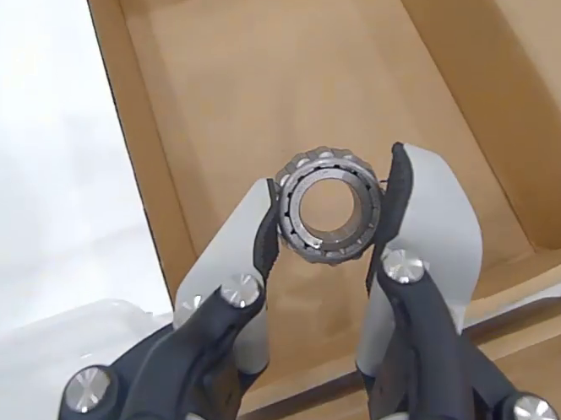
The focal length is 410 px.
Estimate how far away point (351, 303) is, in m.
0.24
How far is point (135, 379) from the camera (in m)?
0.07
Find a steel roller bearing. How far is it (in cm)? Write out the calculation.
Location: (324, 164)
Edge pixels: (328, 148), (328, 263)
Span in the image = 263 − 148 = 115 px
True span ≈ 3.5 cm
Depth = focal length × true span / span in the image = 410 × 3.5 / 115 = 12.5 cm
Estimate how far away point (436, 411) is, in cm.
6.0
